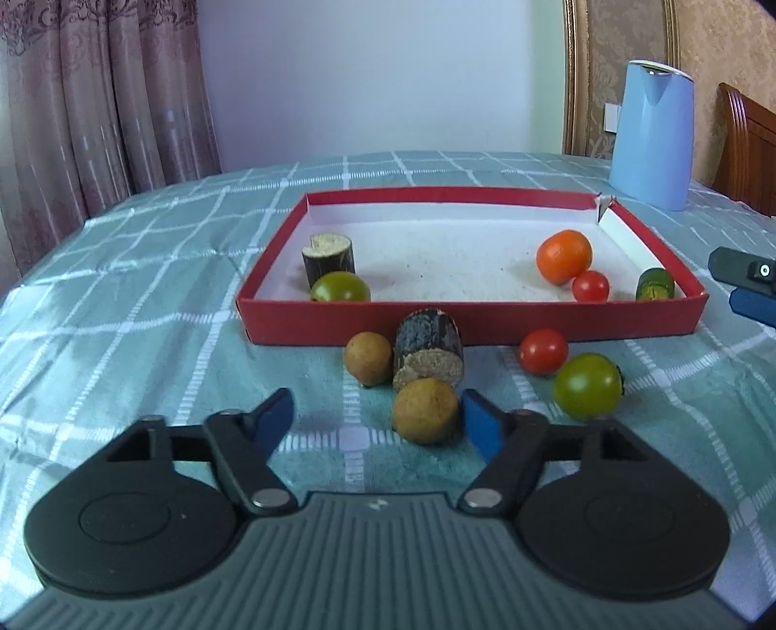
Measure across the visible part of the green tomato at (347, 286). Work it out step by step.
Actual size: about 3.3 cm
Endpoints: (312, 286), (368, 286)
Size in the image = 368 - 312 = 56 px
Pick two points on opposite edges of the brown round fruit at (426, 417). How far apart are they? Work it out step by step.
Actual size: about 2.9 cm
Endpoints: (426, 377), (426, 445)
Size in the image = 445 - 377 = 68 px
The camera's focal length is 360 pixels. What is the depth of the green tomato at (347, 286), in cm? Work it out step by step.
Distance = focal length * actual size / size in the image = 360 * 3.3 / 56 = 21.2 cm
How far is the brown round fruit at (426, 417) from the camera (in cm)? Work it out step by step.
Distance = focal length * actual size / size in the image = 360 * 2.9 / 68 = 15.4 cm
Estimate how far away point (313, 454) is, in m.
0.148
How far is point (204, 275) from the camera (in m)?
0.287
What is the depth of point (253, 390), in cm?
18.0
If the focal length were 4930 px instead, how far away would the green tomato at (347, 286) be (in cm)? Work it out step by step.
Distance = focal length * actual size / size in the image = 4930 * 3.3 / 56 = 290.5 cm
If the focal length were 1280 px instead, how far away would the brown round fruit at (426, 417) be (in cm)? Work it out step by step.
Distance = focal length * actual size / size in the image = 1280 * 2.9 / 68 = 54.6 cm
